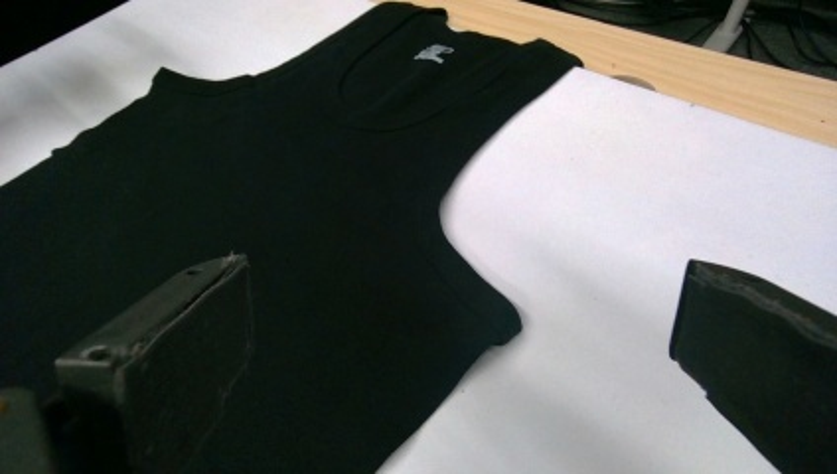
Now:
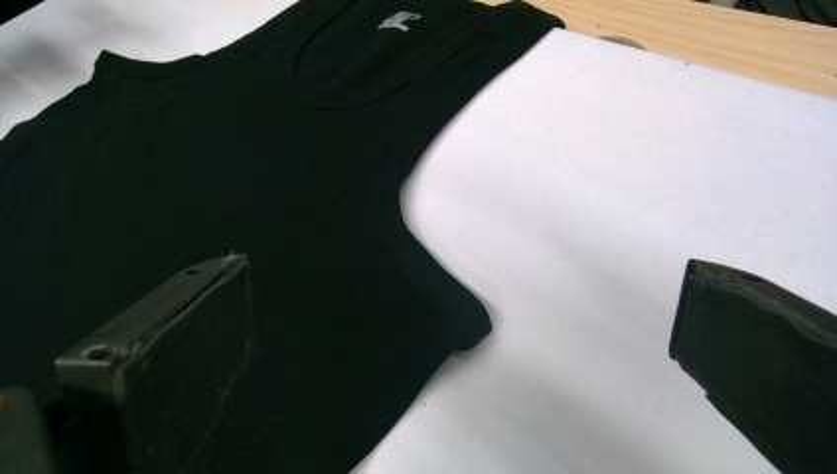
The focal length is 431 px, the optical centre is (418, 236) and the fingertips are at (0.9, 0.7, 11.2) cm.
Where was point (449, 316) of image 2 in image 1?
[485, 316]
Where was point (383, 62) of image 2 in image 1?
[421, 90]
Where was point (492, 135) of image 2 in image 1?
[520, 160]
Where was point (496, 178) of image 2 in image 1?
[524, 199]
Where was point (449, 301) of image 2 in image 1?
[485, 303]
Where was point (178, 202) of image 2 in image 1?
[234, 209]
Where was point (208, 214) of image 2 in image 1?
[261, 221]
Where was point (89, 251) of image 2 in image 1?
[155, 250]
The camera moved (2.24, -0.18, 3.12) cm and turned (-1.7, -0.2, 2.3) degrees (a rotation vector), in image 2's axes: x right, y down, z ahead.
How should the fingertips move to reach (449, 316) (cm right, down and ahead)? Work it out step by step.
Same point in image 1: (485, 316)
Lens distortion: small
Corrected for the turn = (485, 316) rotated by (1.7, 0.2, -2.3) degrees = (489, 300)
Parallax in x = 489 - 449 = 40 px
Pixels from centre = 489 - 418 = 71 px
Depth = (focal length * move right - pixels from centre * move ahead) / parallax = (431 * 2.24 - 71 * 3.12) / 40 = (965.44 - 221.52) / 40 = 743.92 / 40 = 18.6 cm
Right of the camera = (x - centre x) * depth / focal length = (449 - 418) * 18.6 / 431 = 1.3 cm
Down from the camera = (y - centre y) * depth / focal length = (316 - 236) * 18.6 / 431 = 3.5 cm
From the fingertips = (right, down, depth) - fingertips = (1.3, 3.5, 18.6) - (0.9, 0.7, 11.2) = (0.4, 2.8, 7.4) cm
Between the fingers? no
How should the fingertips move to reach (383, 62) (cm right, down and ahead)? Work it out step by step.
Same point in image 1: (421, 90)
Lens distortion: small
Corrected for the turn = (421, 90) rotated by (1.7, 0.2, -2.3) degrees = (416, 76)
Parallax in x = 416 - 383 = 33 px
Pixels from centre = 416 - 418 = -2 px
Depth = (focal length * move right - pixels from centre * move ahead) / parallax = (431 * 2.24 - (-2) * 3.12) / 33 = (965.44 - (-6.24)) / 33 = 971.68 / 33 = 29.4 cm
Right of the camera ≈ -2.3 cm
Down from the camera ≈ -12.0 cm
From the fingertips = (right, down, depth) - fingertips = (-2.3, -12.0, 29.4) - (0.9, 0.7, 11.2) = (-3.2, -12.7, 18.2) cm
Between the fingers? no
